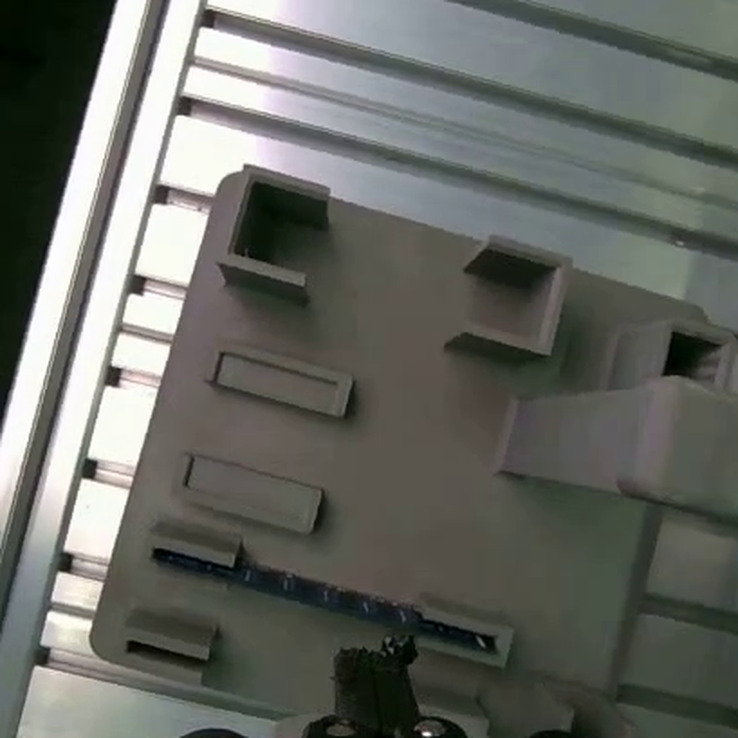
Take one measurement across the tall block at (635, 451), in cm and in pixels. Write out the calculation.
Physical span ≈ 2.7 cm
Edge pixels: (627, 493), (650, 380)
Span in pixels = √((650 − 627)² + (493 − 380)²) = 115 px
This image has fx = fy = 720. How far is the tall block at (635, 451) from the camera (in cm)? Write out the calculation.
Distance = focal length × physical span ÷ span in pixels = 720 × 2.7 ÷ 115 = 16.9 cm
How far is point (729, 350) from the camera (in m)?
0.263
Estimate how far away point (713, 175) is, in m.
0.311
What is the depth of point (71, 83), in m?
1.086
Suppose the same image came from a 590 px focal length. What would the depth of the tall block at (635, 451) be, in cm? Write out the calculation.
Distance = focal length × physical span ÷ span in pixels = 590 × 2.7 ÷ 115 = 13.9 cm
